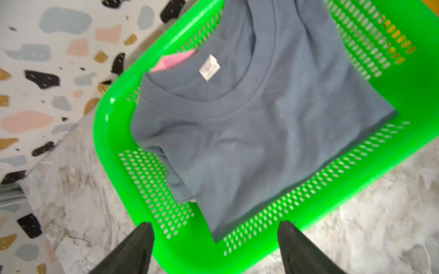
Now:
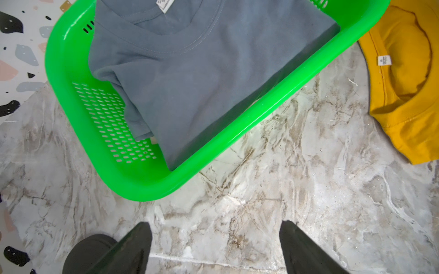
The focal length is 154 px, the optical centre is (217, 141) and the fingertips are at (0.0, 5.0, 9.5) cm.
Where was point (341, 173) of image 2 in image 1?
[380, 239]
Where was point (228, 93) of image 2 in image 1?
[277, 178]
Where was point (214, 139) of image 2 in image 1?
[268, 233]
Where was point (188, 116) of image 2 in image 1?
[232, 188]
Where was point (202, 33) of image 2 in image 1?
[245, 100]
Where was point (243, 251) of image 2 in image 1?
out of view
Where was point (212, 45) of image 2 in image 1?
[256, 116]
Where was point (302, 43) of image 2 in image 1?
[356, 128]
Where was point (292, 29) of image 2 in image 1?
[345, 109]
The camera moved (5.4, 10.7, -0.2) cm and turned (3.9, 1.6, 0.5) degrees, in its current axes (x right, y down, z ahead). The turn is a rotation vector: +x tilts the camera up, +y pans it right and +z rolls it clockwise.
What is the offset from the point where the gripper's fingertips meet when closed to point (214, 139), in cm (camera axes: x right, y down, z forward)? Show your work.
Same point in image 1: (268, 233)
Lens distortion: small
Corrected for the turn = (268, 233) rotated by (-3.9, -1.6, -0.5) degrees = (266, 246)
Disparity in y = 246 - 139 = 107 px
Pixels from centre = 246 - 141 = 105 px
Depth = (focal length * move down - pixels from centre * move ahead) / disparity = (154 * 10.7 - 105 * (-0.2)) / 107 = (1647.8 - (-21)) / 107 = 1668.8 / 107 = 15.6 cm
Right of the camera = (x - centre x) * depth / focal length = (214 - 217) * 15.6 / 154 = -0.3 cm
Down from the camera = (y - centre y) * depth / focal length = (139 - 141) * 15.6 / 154 = -0.2 cm
Offset = (right, down, depth) - fingertips = (-0.3, -0.2, 15.6) - (0.0, 5.0, 9.5) = (-0.3, -5.2, 6.1) cm
Between the fingers? no
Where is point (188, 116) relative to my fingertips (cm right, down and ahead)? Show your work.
Same point in image 1: (232, 188)
Lens distortion: small
Corrected for the turn = (232, 188) rotated by (-3.9, -1.6, -0.5) degrees = (228, 199)
Disparity in y = 199 - 116 = 83 px
Pixels from centre = 199 - 141 = 58 px
Depth = (focal length * move down - pixels from centre * move ahead) / disparity = (154 * 10.7 - 58 * (-0.2)) / 83 = (1647.8 - (-11.6)) / 83 = 1659.4 / 83 = 20.0 cm
Right of the camera ~ -3.7 cm
Down from the camera ~ -3.1 cm
Offset = (right, down, depth) - fingertips = (-3.7, -3.1, 20.0) - (0.0, 5.0, 9.5) = (-3.7, -8.1, 10.5) cm
Between the fingers? no
